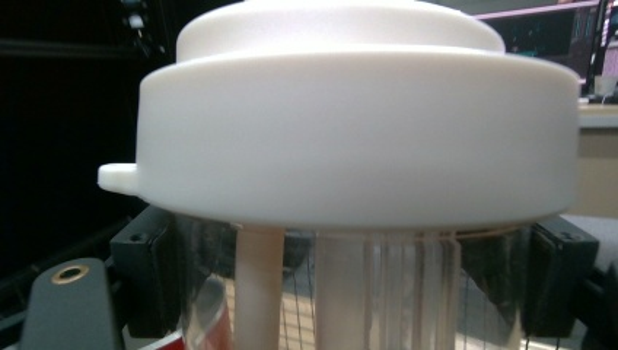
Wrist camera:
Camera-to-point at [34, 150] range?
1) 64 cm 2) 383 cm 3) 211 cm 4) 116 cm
1
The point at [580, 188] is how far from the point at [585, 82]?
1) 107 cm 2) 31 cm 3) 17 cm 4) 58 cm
4
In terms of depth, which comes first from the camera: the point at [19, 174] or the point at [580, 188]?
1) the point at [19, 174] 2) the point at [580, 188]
1
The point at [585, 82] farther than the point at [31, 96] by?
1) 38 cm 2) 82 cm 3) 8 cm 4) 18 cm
2
